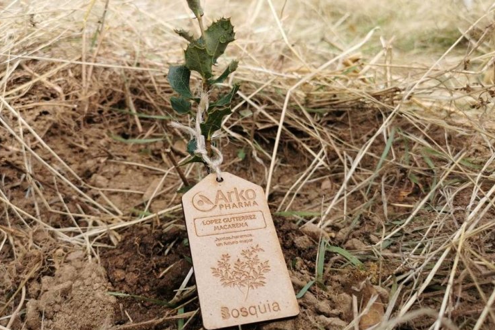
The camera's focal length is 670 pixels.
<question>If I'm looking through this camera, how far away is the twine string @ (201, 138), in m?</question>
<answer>0.397 m</answer>
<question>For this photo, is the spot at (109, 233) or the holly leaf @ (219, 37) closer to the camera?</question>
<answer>The holly leaf @ (219, 37)</answer>
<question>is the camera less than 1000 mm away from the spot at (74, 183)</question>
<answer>Yes</answer>
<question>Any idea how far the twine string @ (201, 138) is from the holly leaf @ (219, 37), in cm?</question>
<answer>6.0 cm</answer>
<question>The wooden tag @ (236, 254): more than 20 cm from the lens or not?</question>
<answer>Yes</answer>
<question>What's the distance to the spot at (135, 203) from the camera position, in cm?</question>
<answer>48.4 cm</answer>
